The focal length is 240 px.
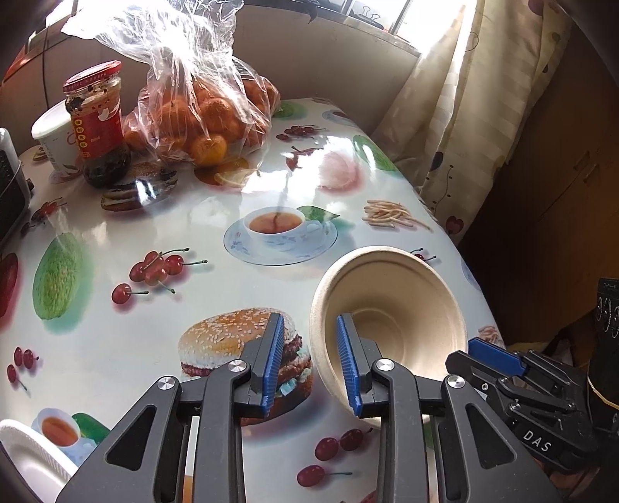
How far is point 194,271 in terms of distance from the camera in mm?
176

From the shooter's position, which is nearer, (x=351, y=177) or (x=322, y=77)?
(x=351, y=177)

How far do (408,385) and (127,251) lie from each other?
0.718 feet

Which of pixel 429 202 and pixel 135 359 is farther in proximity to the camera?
pixel 429 202

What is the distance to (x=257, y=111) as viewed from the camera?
0.251 m

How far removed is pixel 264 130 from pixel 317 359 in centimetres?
26.2

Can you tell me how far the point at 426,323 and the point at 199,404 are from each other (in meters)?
0.181

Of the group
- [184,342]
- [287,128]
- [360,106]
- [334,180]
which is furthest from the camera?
[360,106]

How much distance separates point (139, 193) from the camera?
0.196 m

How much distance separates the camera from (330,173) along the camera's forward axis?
0.289m

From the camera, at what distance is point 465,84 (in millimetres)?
261

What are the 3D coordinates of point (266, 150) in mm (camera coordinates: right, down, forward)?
(-54, -143, 286)

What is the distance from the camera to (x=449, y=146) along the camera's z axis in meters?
0.348

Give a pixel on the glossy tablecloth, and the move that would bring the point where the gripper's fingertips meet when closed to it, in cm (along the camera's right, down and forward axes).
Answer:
(217, 194), offset (-9.2, -10.2, 9.4)

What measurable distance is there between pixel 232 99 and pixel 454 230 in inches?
18.92

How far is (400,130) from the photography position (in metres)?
0.516

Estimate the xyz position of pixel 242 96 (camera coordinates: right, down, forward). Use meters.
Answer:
(-0.075, -0.188, 0.219)

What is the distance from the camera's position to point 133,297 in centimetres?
14.7

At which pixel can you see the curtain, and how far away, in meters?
(464,116), 0.302 meters
